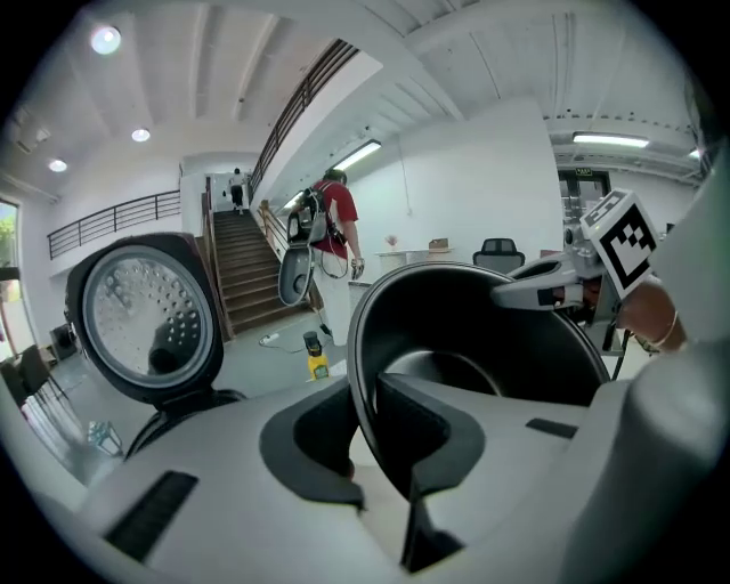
- how far is the surface at (375, 233) from the yellow bottle at (315, 364) in real life
Give it in feet. Round it. Tell me briefly.
- Around 9 feet, point to point.
- how far is the surface at (289, 314) from the black inner pot at (491, 330) in real life
Give it in feet. Round it. Tell me briefly.
- Around 8 feet, point to point.
- how far is the surface at (428, 178) from the surface at (270, 267) in real life
Give it in feet. Round it. Tell me briefly.
- Around 10 feet, point to point.
- how far is the surface at (381, 159) from the surface at (453, 224) in real life
Give it in feet. Round it. Tell me briefly.
- Around 5 feet, point to point.
